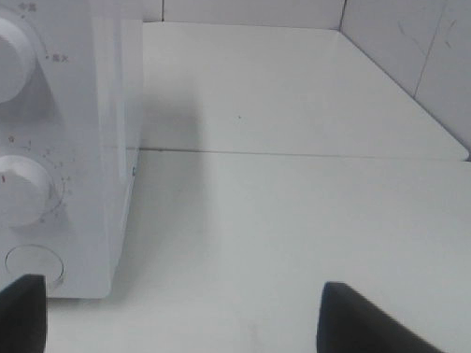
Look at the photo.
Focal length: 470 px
how far do the fingers have to go forward to get to the microwave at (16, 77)
Use inches.
Answer: Measured along the approach axis, the fingertips are short of the microwave by 4.7 inches.
Please give the horizontal and the vertical move that line up the jaws with the microwave. Use inches.
Answer: To point right at the microwave, I need to shift 3.0 inches to the left and 1.7 inches up.
